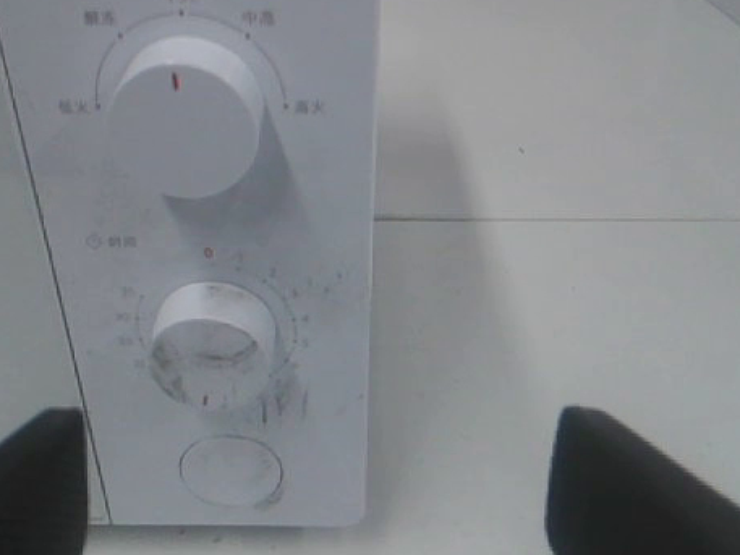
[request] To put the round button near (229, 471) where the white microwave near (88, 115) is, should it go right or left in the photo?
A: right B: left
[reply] B
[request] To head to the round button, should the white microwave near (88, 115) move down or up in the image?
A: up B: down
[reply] B
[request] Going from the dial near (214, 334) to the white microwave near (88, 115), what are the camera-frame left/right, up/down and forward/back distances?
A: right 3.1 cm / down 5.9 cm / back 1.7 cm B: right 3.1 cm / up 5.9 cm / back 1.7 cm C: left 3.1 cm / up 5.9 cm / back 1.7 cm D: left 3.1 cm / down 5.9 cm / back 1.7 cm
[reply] C
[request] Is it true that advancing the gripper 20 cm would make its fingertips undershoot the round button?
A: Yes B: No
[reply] B
